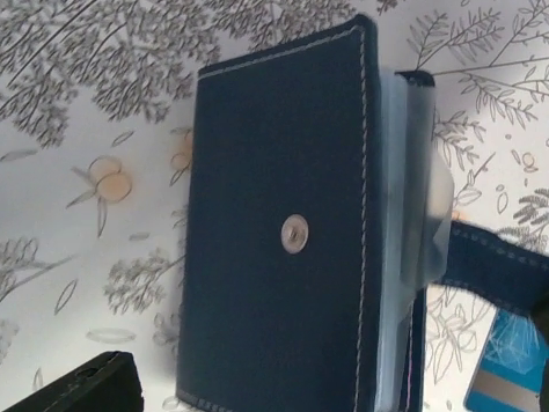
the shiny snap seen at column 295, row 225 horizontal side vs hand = left
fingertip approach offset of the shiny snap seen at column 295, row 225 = 4 centimeters
